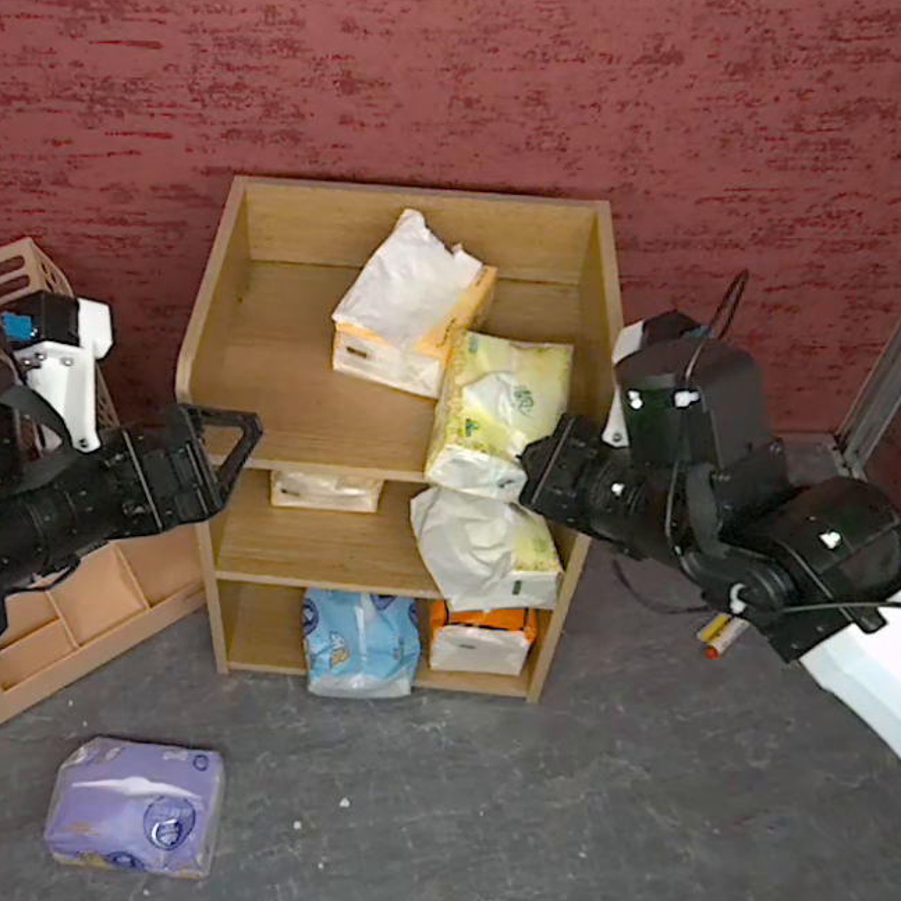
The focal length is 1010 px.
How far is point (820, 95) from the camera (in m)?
0.936
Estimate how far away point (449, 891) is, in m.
0.888
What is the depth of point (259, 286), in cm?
90.5
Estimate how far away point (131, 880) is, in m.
0.885
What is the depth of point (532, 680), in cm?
96.6
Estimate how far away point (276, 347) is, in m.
0.862
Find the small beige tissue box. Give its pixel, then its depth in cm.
(291, 492), 91.8 cm
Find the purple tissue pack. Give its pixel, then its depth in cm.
(146, 805), 86.3 cm
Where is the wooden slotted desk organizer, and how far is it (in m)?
(45, 620), 0.982 m
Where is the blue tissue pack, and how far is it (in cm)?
(355, 644), 96.9 cm
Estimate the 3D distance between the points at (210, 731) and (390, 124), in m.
0.606
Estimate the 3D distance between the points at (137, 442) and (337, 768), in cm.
49.8
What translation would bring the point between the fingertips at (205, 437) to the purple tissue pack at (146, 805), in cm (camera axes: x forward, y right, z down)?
20.0, -7.5, 29.6
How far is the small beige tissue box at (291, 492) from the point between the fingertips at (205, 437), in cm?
26.1
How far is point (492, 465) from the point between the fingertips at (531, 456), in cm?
2.9
